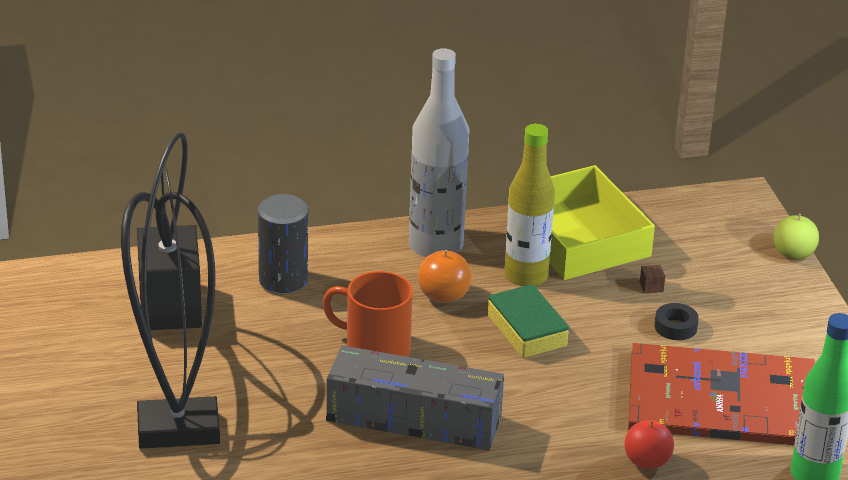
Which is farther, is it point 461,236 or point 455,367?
point 461,236

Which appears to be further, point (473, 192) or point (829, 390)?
point (473, 192)

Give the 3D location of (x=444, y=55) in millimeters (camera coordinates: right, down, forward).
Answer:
(27, -240, 2916)

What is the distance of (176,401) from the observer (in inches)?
107.10

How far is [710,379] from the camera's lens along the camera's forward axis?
2.842 m

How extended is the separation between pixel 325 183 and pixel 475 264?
6.084 ft

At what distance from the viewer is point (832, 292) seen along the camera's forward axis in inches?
119.13

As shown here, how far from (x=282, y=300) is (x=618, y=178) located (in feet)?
6.776

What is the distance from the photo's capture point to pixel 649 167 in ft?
16.310

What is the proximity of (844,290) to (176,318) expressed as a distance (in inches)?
82.13

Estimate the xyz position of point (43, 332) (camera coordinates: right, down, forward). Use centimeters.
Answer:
(-49.3, 12.0, 289.9)

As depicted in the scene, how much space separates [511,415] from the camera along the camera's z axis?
2.792 m

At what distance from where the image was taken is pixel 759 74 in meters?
5.316

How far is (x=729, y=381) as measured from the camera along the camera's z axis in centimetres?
283.9

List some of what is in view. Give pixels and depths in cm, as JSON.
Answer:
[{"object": "book", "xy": [718, 392], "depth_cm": 282.1}, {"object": "bin", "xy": [595, 225], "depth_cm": 313.3}]

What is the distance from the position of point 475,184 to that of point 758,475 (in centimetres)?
223.7

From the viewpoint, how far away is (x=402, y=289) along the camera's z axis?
113.10 inches

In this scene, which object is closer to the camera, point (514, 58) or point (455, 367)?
point (455, 367)
